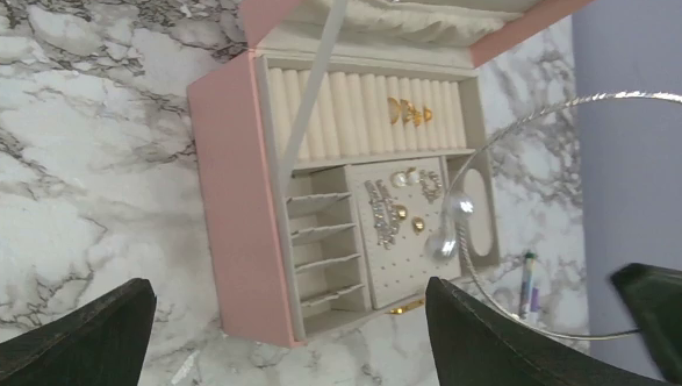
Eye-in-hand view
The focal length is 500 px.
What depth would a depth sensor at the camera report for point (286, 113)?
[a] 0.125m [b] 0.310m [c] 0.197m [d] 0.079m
[b]
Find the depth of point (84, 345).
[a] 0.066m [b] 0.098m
[b]
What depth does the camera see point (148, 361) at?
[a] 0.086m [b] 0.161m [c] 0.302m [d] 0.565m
[c]
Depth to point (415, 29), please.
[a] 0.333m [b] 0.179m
[a]
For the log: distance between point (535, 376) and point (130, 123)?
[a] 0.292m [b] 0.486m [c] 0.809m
[a]
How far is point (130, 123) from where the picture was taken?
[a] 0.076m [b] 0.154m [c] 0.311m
[c]
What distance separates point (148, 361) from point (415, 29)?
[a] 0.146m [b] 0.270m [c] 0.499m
[b]
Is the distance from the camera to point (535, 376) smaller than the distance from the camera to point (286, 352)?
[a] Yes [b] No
[a]
